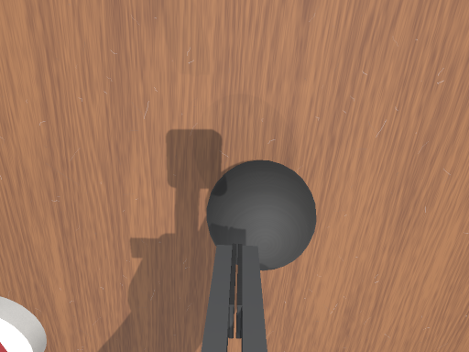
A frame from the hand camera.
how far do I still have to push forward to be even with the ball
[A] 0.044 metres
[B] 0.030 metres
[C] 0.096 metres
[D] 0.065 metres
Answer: B
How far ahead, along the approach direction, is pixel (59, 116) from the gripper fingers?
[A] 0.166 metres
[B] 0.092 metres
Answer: B
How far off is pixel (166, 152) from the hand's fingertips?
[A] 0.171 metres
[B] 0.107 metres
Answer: B
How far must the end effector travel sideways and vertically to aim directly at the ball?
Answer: right by 0.013 metres, up by 0.005 metres
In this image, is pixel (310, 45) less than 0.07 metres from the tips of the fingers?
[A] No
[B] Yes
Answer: A
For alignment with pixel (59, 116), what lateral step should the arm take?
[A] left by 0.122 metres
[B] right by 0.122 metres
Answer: A
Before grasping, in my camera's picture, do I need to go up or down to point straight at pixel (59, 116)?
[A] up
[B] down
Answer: A
